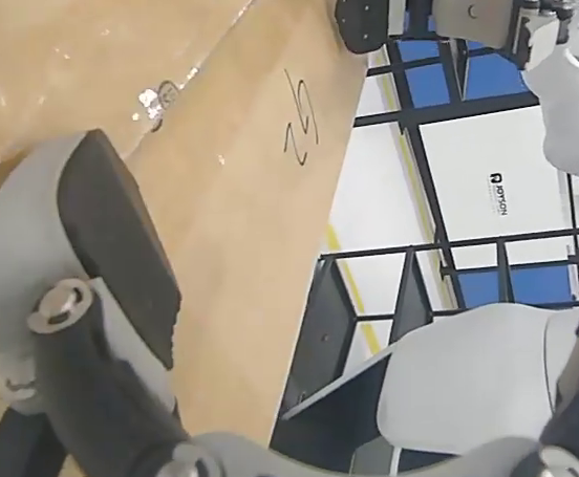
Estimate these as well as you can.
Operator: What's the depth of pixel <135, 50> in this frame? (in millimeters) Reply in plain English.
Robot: The z-distance from the camera to pixel <135, 50> is 140 millimeters.
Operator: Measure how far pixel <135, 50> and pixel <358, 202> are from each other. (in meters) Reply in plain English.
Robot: The estimated distance from pixel <358, 202> to pixel <135, 50> is 2.469 meters.
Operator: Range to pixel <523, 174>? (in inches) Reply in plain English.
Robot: Relative to the camera, pixel <523, 174> sits at a depth of 124.4 inches.
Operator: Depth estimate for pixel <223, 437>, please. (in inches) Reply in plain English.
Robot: Pixel <223, 437> has a depth from the camera of 2.9 inches.
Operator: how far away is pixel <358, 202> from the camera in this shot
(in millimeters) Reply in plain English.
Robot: In camera coordinates, pixel <358, 202> has a depth of 2574 millimeters.
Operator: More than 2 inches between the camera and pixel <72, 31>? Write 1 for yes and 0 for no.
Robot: 1
